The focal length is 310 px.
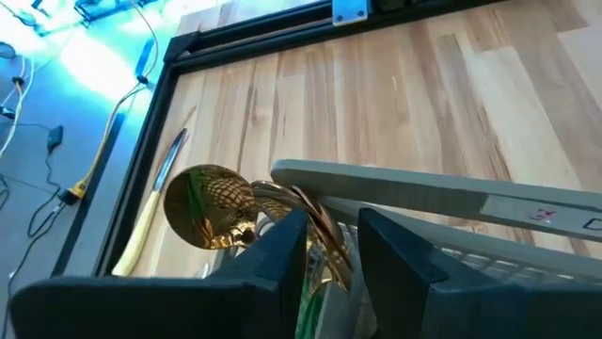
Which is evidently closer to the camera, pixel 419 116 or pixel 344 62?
pixel 419 116

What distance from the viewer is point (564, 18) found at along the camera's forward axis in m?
0.361

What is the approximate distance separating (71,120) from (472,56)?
90.85 inches

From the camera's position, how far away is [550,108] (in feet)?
1.030

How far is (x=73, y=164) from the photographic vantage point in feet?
5.552

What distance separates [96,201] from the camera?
1.496 meters

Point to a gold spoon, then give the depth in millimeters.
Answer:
(209, 204), 141 millimeters

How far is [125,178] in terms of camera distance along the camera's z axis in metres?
0.418

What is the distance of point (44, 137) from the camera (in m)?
1.901

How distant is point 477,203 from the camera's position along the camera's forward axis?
0.102 metres

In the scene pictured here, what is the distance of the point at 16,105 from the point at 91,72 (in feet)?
1.892

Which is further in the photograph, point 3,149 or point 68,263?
point 3,149

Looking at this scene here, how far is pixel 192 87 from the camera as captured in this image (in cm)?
50.3

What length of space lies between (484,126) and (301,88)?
0.770 feet

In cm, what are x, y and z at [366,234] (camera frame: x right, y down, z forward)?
(2.0, 1.9, 9.6)

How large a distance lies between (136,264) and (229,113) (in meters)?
0.234

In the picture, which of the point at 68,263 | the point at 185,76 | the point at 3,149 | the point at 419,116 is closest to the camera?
the point at 419,116

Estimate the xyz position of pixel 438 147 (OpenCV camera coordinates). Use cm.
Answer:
(14.6, -2.7, 32.9)
